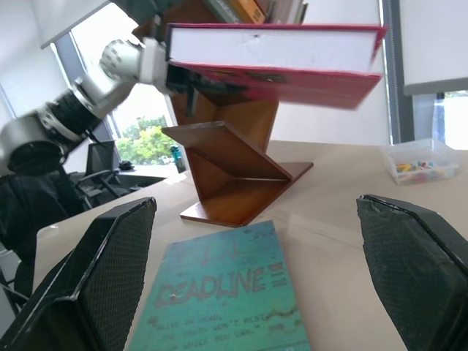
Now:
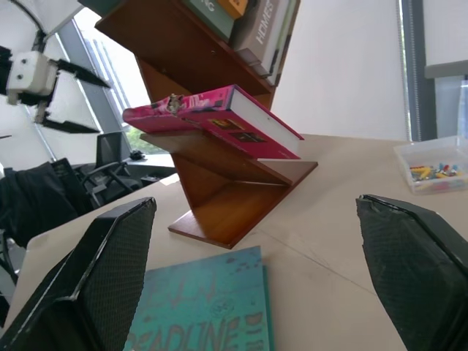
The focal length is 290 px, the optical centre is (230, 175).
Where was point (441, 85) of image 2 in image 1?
[417, 103]
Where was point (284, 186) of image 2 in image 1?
[284, 180]
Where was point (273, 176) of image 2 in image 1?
[276, 171]
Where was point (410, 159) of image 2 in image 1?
[394, 157]
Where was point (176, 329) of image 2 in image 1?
[208, 279]
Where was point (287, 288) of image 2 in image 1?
[298, 251]
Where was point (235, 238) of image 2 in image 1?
[246, 220]
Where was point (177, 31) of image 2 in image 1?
hidden
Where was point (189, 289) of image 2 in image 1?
[214, 253]
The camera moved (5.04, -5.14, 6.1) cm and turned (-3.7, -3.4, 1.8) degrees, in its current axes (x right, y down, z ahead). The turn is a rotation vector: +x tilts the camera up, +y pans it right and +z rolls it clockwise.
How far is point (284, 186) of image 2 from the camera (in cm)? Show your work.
Match in image 1: (284, 180)
Lens distortion: small
Without the rotation = (284, 180) rotated by (3.7, 3.4, -1.8) degrees = (302, 159)
Shift in y = 159 - 186 = -27 px
Pixels from centre = 159 - 175 = -16 px
Depth = (focal length * move down - pixels from centre * move ahead) / shift = (290 * (-5.14) - (-16) * 6.1) / (-27) = (-1490.6 - (-97.6)) / (-27) = -1393 / (-27) = 51.6 cm
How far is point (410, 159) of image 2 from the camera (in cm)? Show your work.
Match in image 1: (394, 157)
Lens distortion: small
Without the rotation = (394, 157) rotated by (3.7, 3.4, -1.8) degrees = (418, 131)
Shift in y = 131 - 159 = -28 px
Pixels from centre = 131 - 175 = -44 px
Depth = (focal length * move down - pixels from centre * move ahead) / shift = (290 * (-5.14) - (-44) * 6.1) / (-28) = (-1490.6 - (-268.4)) / (-28) = -1222.2 / (-28) = 43.6 cm
